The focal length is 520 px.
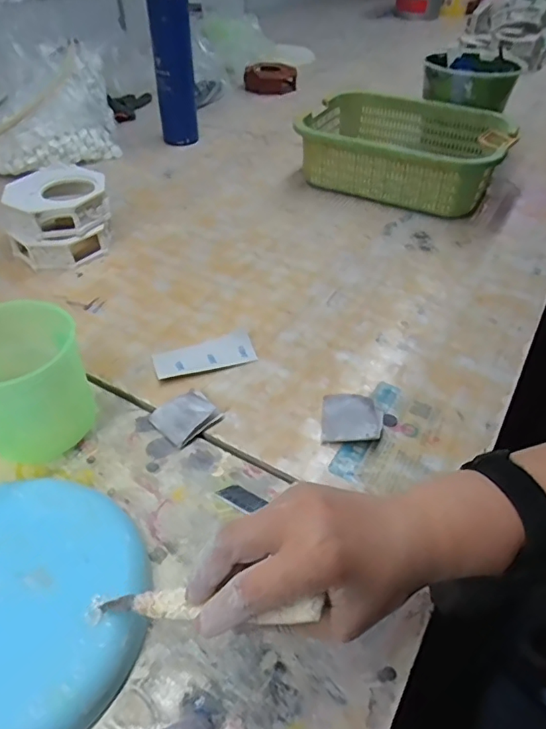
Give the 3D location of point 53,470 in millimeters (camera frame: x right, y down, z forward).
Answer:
(-178, 86, 424)

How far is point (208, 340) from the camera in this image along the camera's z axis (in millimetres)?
536

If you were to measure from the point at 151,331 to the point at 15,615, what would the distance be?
11.73 inches

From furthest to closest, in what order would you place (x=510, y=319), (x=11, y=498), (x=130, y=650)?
(x=510, y=319)
(x=11, y=498)
(x=130, y=650)

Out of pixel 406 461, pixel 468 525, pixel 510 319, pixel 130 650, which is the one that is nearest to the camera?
pixel 468 525

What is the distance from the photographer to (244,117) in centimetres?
103.2

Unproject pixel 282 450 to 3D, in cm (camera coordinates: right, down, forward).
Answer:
(0.8, 7.2, 43.5)

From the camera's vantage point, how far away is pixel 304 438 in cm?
44.6

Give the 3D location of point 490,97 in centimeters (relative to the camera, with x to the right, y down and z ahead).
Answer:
(34.2, -41.9, 81.9)

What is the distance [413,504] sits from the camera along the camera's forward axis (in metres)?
0.292

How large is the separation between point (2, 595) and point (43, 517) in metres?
0.056

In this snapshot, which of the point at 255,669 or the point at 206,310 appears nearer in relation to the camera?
the point at 255,669

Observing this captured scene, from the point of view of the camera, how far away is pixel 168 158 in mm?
878

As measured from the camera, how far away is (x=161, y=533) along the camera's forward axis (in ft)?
1.258

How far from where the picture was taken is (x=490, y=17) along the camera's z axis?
4.343ft

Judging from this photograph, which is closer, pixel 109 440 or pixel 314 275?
pixel 109 440

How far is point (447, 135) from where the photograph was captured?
0.850m

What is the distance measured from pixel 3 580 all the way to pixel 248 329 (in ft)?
1.023

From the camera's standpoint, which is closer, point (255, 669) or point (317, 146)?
point (255, 669)

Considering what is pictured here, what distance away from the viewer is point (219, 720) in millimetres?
298

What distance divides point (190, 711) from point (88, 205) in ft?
1.725

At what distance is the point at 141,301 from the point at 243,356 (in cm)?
15.0

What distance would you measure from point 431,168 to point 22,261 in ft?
1.754
